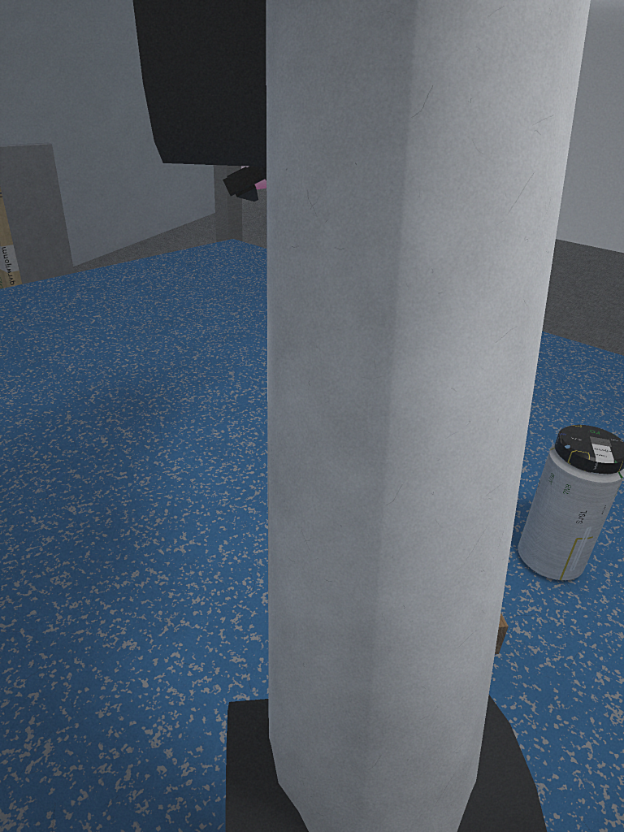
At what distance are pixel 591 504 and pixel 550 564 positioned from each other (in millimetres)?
77

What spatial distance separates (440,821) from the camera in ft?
0.608

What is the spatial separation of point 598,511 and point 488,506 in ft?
1.281

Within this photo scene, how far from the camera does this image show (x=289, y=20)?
0.126m

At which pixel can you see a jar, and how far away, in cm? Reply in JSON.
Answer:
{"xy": [572, 501], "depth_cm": 48.2}

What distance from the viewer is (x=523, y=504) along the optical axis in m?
0.628

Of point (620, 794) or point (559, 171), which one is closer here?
point (559, 171)

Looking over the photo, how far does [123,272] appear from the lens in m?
1.241

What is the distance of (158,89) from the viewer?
17.6 cm

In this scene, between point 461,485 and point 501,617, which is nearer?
point 461,485

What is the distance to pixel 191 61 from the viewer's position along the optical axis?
0.171m

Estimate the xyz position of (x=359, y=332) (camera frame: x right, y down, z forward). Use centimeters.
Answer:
(1.1, -2.0, 13.3)

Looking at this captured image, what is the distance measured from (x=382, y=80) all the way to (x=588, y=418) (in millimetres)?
781

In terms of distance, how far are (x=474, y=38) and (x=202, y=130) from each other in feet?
0.354

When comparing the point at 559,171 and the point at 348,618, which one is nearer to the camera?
the point at 559,171

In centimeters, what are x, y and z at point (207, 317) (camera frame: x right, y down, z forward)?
(-19.5, -18.4, 104.6)

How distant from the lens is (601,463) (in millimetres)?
459

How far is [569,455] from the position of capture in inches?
18.56
